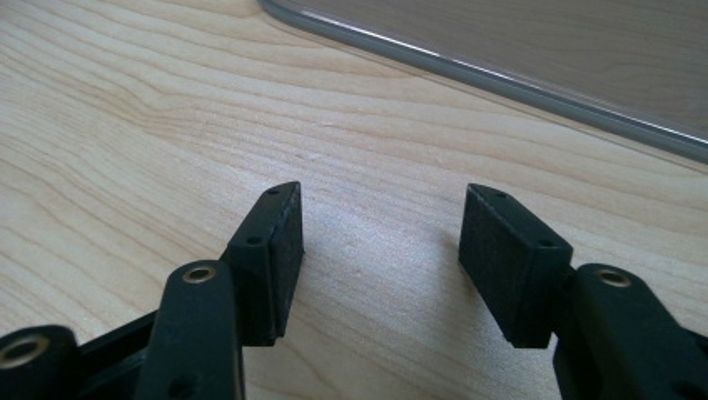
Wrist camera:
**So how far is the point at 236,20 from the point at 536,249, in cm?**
The distance is about 15.7 cm.

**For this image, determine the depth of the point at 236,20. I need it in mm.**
Its depth is about 163 mm.

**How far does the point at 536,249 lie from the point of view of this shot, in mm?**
That's 68 mm.

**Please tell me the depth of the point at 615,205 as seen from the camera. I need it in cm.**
It's 11.6 cm away.

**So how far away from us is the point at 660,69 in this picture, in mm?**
Maybe 145 mm.

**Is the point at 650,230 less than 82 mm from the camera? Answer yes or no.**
no

